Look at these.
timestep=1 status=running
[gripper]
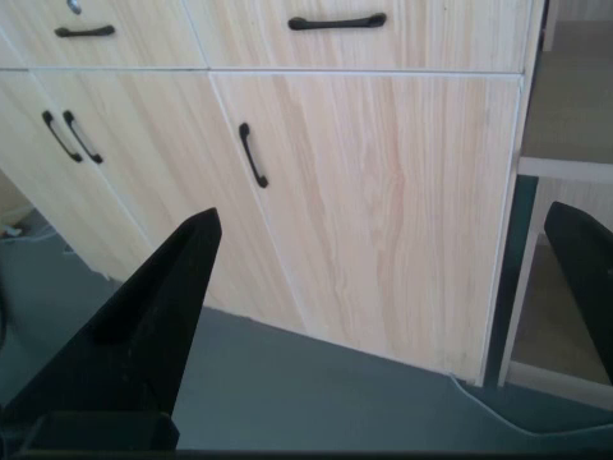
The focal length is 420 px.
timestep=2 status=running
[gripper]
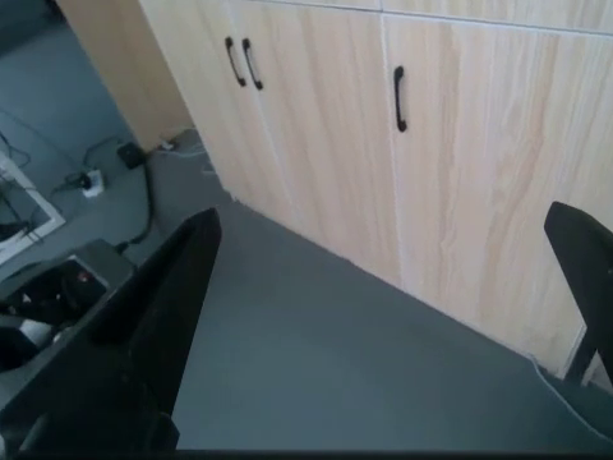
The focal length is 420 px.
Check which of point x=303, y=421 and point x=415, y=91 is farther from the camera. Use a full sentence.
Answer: Comparing how far point x=303, y=421 and point x=415, y=91 are from the camera, the farther is point x=303, y=421.
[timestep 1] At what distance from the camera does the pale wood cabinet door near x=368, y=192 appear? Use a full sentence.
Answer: The distance between the lens and the pale wood cabinet door near x=368, y=192 is 64.3 cm.
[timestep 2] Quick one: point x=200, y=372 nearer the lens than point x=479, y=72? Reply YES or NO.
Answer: NO
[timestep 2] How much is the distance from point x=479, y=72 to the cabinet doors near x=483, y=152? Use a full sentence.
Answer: Going straight from point x=479, y=72 to the cabinet doors near x=483, y=152 covers 13.3 cm.
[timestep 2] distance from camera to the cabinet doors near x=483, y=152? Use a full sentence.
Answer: The estimated depth of the cabinet doors near x=483, y=152 from the camera is 67.4 cm.
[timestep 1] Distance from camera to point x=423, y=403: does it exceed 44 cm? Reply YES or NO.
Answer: YES
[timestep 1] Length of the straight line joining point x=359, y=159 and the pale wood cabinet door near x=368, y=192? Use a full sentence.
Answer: The segment joining point x=359, y=159 and the pale wood cabinet door near x=368, y=192 has a length of 6.1 cm.
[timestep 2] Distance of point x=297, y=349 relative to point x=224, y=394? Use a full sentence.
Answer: The Euclidean distance from point x=224, y=394 to point x=297, y=349 measures 20.9 cm.
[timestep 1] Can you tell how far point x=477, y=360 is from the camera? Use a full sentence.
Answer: Looking through the camera, point x=477, y=360 is about 83.8 cm away.
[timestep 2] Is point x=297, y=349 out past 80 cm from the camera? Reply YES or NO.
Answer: YES
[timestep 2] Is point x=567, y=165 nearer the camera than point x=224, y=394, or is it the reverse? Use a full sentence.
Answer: The nearer to the camera, of point x=567, y=165 and point x=224, y=394, is point x=567, y=165.
